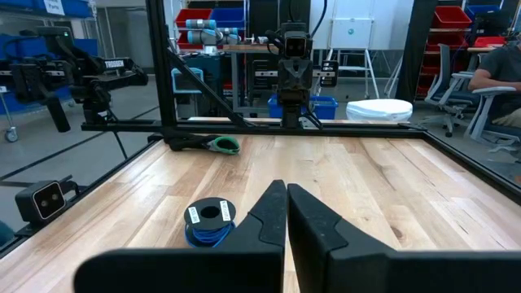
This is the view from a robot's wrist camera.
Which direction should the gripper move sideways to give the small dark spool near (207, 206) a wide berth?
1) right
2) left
1
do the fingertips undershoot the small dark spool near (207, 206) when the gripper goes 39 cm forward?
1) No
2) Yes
1
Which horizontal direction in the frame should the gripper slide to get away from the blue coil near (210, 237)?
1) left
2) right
2
